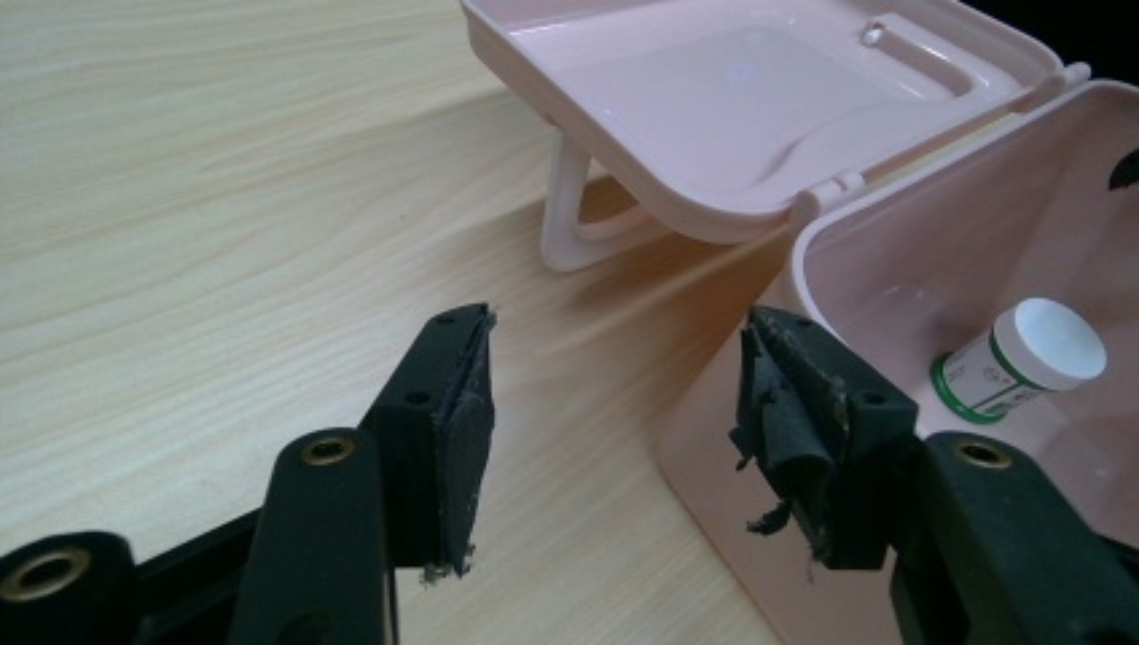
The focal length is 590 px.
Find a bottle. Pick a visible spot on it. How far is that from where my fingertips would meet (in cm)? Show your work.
Where the fingertips would meet: pixel (621, 332), depth ≈ 11.2 cm
Bottle: pixel (1022, 364), depth ≈ 24.7 cm
Forward = object depth - fingertip depth = 24.7 - 11.2 = 13.5 cm
Right of the fingertips ≈ 18.3 cm
Down from the fingertips ≈ 1.6 cm
Total distance = √(forward² + right² + down²) = √(13.5² + 18.3² + 1.6²) = 22.8 cm
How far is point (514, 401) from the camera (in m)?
0.248
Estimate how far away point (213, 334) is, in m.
0.239
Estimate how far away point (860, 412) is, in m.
0.072
